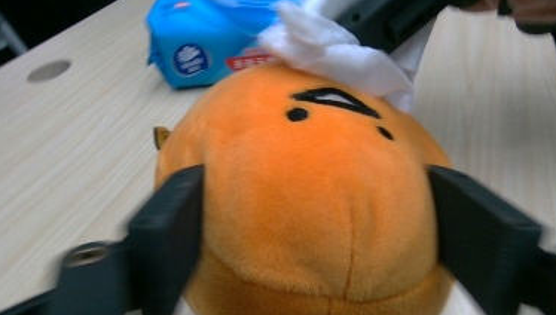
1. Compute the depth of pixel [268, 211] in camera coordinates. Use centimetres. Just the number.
7.1
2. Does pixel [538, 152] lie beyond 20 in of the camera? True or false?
False.
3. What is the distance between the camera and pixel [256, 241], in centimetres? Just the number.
7.0
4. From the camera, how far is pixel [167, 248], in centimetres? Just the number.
6.1
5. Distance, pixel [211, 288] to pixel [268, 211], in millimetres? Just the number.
23
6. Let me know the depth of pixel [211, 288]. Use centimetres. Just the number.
7.5
